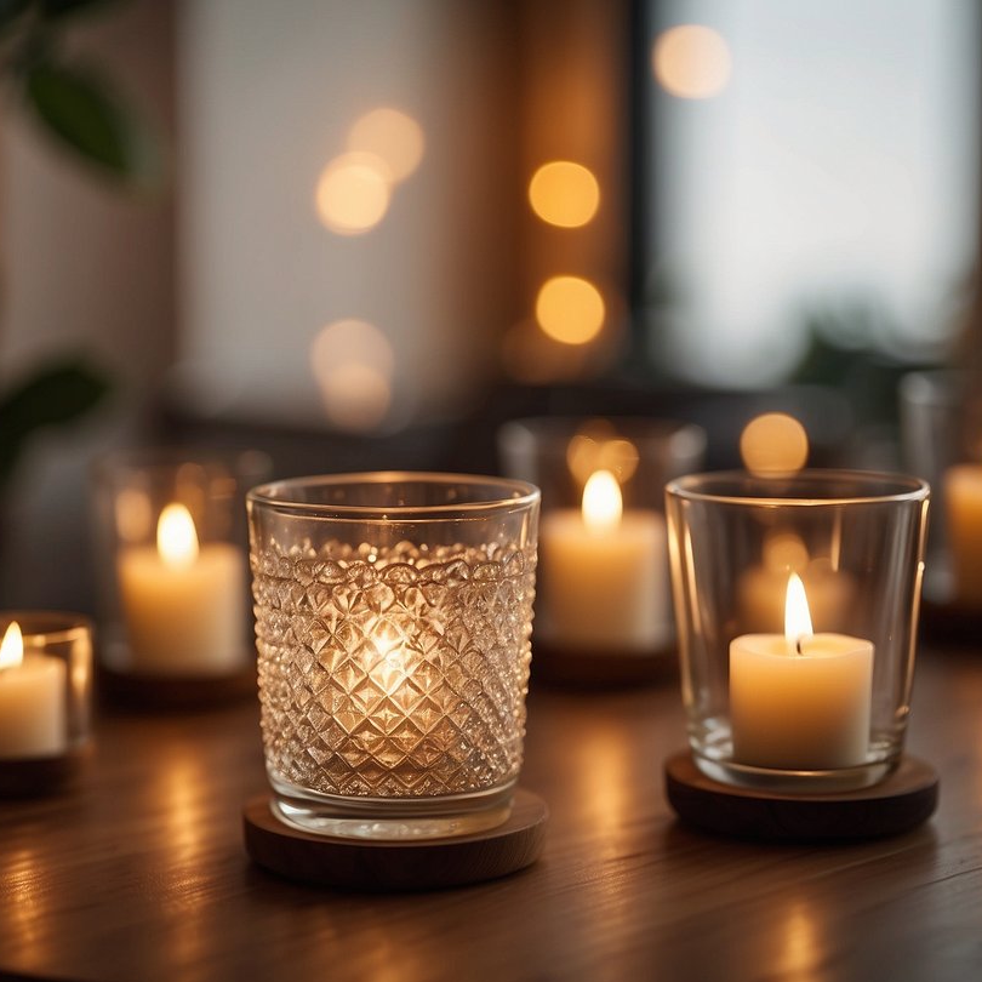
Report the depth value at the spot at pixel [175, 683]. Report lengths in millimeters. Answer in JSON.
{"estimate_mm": 914}

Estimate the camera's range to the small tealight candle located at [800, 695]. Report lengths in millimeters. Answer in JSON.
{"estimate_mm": 735}

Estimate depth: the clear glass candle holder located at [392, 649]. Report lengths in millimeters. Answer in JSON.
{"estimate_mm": 704}

